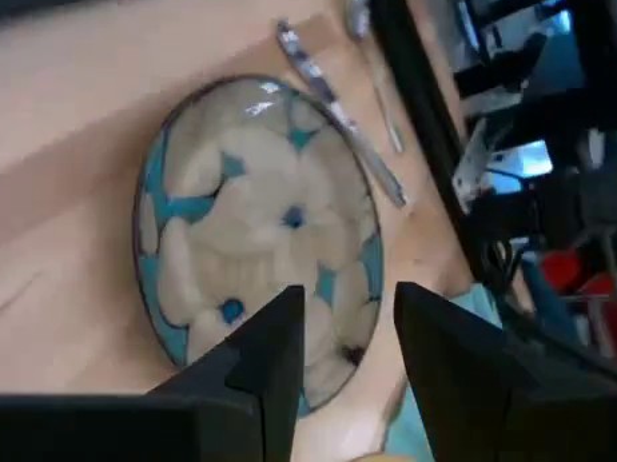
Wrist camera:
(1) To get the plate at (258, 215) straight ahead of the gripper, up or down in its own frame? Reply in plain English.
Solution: Move down.
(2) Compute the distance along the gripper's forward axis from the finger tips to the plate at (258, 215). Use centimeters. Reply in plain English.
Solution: Looks like 16.0 centimetres.
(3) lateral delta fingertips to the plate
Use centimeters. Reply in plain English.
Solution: About 4.5 centimetres to the left, I think.
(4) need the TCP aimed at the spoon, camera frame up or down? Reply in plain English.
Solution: I'd say up.
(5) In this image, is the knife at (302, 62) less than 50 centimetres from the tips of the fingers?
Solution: yes
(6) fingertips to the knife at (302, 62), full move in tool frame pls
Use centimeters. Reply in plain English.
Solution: It's 1.9 centimetres to the left, 6.1 centimetres up and 24.3 centimetres forward.
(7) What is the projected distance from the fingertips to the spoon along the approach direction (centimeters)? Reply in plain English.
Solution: 32.5 centimetres along the approach axis.
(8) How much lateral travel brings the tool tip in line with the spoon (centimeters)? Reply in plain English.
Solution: Approximately 2.8 centimetres to the right.
